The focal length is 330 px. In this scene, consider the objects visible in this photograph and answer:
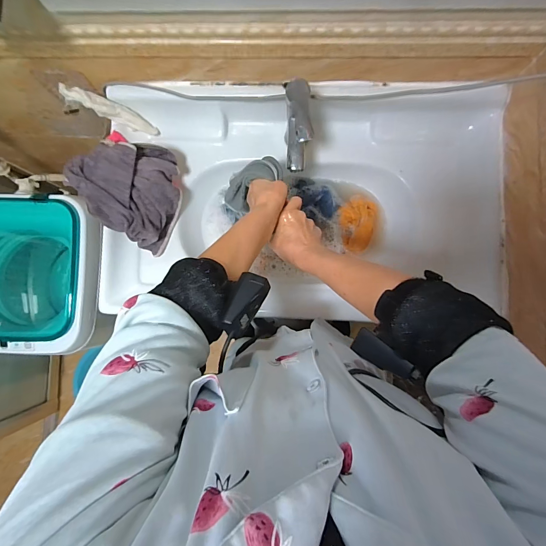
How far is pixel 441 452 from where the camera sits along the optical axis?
0.22 meters

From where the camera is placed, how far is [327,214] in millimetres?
782

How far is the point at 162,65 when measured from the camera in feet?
2.05

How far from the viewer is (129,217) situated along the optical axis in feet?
2.10

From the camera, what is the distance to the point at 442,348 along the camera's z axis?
0.933ft

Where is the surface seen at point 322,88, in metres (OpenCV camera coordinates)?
(0.098, -0.368, 0.652)

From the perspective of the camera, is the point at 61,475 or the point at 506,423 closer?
the point at 61,475

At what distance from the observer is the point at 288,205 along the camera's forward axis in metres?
0.52

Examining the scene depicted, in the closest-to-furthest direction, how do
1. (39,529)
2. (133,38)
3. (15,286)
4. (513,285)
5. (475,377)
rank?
(39,529), (475,377), (133,38), (513,285), (15,286)

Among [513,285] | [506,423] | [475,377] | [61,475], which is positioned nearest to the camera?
[61,475]

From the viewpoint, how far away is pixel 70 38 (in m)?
0.58

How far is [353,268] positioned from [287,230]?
13.9 cm

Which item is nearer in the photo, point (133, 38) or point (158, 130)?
point (133, 38)

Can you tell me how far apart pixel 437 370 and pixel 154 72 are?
2.336 ft

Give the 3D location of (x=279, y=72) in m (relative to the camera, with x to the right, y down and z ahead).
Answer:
(0.012, -0.388, 0.634)

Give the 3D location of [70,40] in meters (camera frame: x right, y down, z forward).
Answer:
(-0.364, -0.418, 0.587)

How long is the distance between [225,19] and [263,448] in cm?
61.6

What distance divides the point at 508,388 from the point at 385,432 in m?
0.09

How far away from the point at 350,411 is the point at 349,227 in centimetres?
57.1

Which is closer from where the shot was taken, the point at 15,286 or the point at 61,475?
the point at 61,475

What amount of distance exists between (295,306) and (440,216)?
373mm

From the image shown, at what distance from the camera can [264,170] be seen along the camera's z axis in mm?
526

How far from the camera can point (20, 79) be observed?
2.362ft
